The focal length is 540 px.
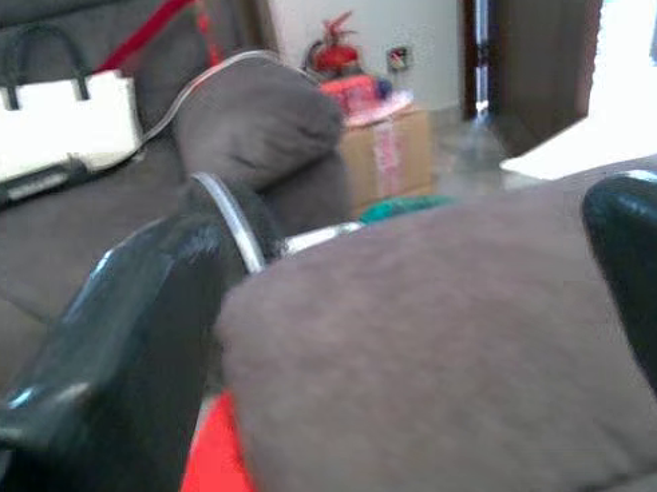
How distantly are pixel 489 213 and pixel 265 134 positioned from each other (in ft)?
1.575

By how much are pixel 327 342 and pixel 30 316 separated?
2.198ft

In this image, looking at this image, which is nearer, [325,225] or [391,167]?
[325,225]

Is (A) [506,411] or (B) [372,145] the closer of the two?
(A) [506,411]

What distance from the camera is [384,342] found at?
398 mm

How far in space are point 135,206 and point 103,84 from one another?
33.0cm

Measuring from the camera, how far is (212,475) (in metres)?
0.448

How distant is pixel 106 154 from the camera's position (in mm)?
1111

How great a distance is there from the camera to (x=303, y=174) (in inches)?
36.26

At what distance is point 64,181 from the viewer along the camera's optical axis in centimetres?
102.3

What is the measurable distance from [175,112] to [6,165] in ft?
1.172

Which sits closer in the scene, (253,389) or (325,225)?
(253,389)

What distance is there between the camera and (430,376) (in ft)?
1.260

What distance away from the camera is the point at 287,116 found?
88.7cm

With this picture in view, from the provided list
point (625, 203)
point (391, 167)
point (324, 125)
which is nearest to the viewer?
point (625, 203)

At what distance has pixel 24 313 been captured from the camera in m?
0.878

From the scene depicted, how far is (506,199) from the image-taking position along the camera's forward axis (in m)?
0.512

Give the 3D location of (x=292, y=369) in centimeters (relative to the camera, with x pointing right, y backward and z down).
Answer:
(-2.6, -40.1, 9.0)

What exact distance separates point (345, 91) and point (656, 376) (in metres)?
1.158

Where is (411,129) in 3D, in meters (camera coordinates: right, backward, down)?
(0.183, -1.204, -0.259)

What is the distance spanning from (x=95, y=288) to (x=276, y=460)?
0.343 metres

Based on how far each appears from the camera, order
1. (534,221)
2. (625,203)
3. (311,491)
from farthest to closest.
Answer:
(534,221) > (311,491) > (625,203)

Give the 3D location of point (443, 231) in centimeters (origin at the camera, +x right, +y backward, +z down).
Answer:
(10.1, -47.7, -1.3)
